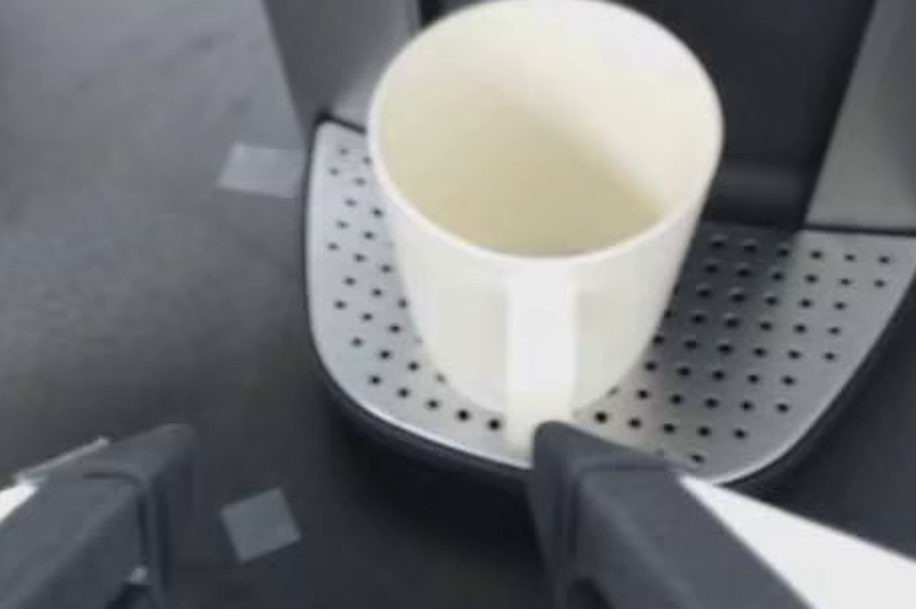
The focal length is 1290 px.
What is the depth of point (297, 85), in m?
0.406
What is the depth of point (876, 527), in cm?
36.2
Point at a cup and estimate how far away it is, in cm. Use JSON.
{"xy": [545, 128], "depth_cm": 33.9}
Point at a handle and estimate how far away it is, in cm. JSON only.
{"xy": [539, 297], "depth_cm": 28.2}
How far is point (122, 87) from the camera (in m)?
0.466
